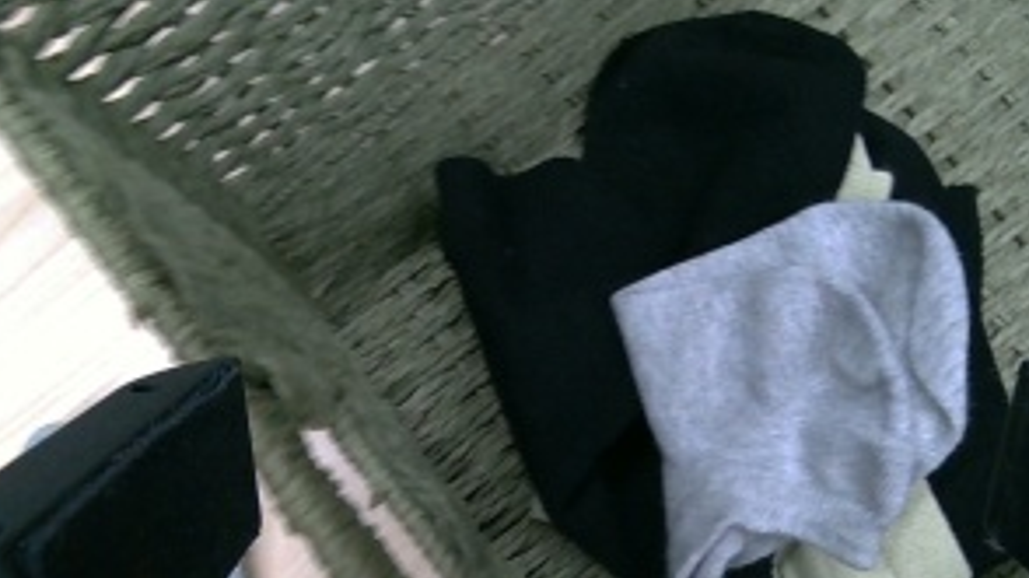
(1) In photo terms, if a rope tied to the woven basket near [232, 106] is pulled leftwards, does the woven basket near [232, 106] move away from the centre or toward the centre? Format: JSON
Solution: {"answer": "away from the centre"}
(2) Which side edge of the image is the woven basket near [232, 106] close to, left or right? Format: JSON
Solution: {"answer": "left"}
